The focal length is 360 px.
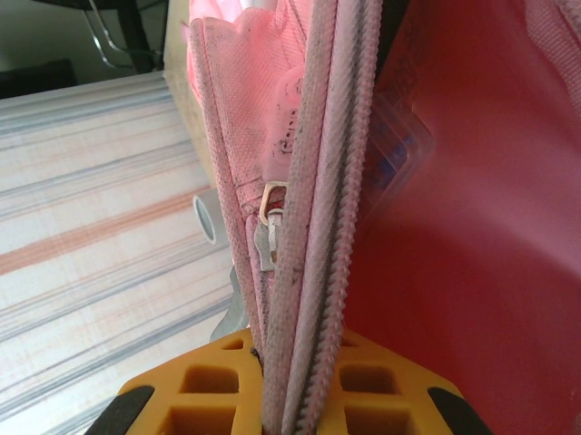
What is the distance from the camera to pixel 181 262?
0.704 metres

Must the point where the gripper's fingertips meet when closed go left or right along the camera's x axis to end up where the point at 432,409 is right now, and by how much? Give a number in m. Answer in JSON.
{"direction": "right", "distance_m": 0.022}

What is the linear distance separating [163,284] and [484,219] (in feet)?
2.128

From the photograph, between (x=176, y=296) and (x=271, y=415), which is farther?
(x=176, y=296)

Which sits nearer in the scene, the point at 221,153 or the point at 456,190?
the point at 221,153

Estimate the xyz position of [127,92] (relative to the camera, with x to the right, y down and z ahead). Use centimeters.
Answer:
(-32.6, -24.5, 69.7)

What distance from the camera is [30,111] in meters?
0.626

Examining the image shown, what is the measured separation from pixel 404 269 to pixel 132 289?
62.8 centimetres

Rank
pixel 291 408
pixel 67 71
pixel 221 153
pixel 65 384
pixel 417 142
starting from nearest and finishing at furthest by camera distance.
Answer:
1. pixel 291 408
2. pixel 221 153
3. pixel 417 142
4. pixel 65 384
5. pixel 67 71

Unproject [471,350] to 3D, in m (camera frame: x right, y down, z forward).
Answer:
(0.076, 0.057, 0.150)

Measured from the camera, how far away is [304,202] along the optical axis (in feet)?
0.197

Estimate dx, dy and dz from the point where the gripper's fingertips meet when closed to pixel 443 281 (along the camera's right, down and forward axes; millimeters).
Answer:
(64, -8, 59)

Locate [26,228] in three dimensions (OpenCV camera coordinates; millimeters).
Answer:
(-466, 21, 616)

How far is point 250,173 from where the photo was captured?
0.303 feet

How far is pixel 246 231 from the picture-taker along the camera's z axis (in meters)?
0.086

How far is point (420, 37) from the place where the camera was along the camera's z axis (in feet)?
0.426

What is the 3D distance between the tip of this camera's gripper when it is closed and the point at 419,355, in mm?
89

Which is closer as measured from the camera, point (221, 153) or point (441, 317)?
point (221, 153)

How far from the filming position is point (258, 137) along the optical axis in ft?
0.321

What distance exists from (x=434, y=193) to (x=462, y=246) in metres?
0.025

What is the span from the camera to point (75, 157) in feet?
2.174

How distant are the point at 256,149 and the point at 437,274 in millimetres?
102

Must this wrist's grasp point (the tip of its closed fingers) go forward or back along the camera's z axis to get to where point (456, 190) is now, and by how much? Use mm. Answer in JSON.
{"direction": "forward", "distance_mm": 50}

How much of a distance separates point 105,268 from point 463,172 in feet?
2.201

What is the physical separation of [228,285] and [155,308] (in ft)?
0.472

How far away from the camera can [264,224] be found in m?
0.083

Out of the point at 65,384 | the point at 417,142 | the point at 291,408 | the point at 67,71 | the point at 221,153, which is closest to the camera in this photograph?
the point at 291,408
